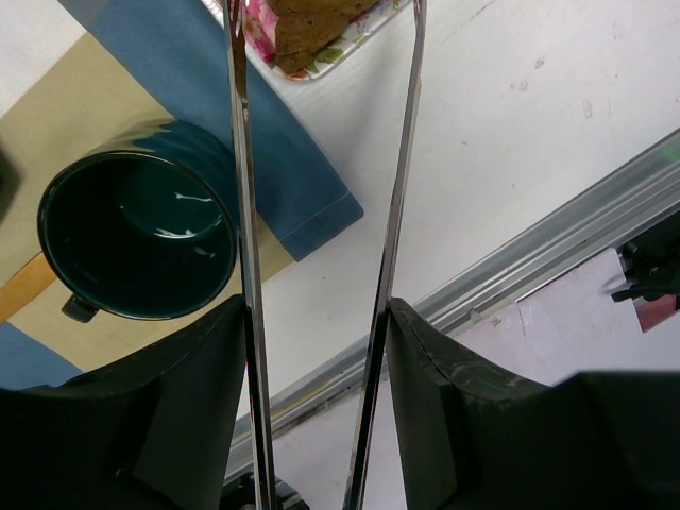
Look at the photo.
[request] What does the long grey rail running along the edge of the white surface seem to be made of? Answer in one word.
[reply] Metal
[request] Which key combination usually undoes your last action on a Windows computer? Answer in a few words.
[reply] Ctrl and Z
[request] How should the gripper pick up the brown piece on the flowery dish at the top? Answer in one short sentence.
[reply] Squeeze it gently and lift it slowly, since it might crumble or tear.
[request] Taking depth into account, what's the distance between the point at <413, 177> and the placemat at pixel <304, 185>? I need it in centimetres. Format: JSON
[reply] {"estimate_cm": 7.7}
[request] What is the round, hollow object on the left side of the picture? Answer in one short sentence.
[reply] It is a dark green mug.
